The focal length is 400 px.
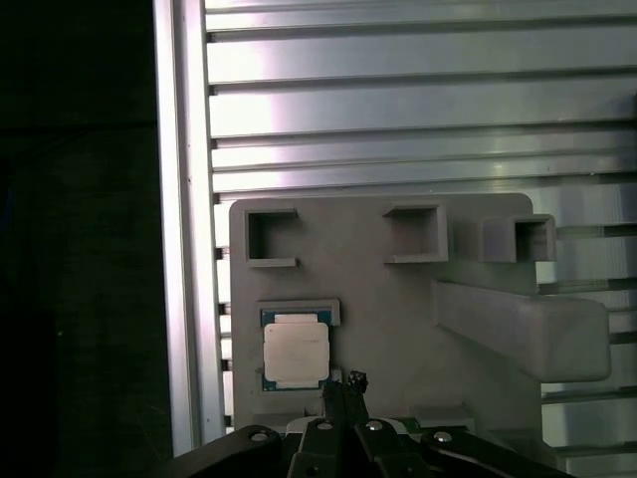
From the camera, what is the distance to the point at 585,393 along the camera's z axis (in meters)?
0.287

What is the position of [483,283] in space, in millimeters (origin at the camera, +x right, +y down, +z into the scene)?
(119, 28, 282)

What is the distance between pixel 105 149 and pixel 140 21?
383 mm

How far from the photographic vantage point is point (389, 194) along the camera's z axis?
11.38 inches

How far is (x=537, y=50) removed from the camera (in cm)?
29.2

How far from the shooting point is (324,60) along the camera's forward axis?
0.289 meters

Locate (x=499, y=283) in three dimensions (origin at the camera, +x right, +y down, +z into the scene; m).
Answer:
(0.131, 0.028, 0.282)

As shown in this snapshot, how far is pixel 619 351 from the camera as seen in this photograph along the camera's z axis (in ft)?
0.943

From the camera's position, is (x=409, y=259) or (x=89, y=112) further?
(x=89, y=112)

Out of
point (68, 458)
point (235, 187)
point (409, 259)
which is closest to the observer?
point (409, 259)

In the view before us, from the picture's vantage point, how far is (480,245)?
279 millimetres

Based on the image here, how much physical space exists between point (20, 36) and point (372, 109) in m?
1.310

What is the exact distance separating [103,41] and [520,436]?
4.382 ft

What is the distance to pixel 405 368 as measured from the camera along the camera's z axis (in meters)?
0.278

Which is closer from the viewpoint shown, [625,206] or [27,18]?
[625,206]

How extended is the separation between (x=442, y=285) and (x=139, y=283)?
103.1 centimetres

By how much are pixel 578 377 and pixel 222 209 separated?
0.230 meters

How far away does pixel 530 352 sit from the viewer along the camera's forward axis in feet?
0.473

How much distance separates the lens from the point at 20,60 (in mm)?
1114

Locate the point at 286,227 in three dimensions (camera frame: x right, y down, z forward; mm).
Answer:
(-22, -12, 281)

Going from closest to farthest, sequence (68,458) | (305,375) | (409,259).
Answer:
(409,259) → (305,375) → (68,458)

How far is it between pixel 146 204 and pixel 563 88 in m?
1.061

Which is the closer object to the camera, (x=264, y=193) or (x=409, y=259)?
(x=409, y=259)
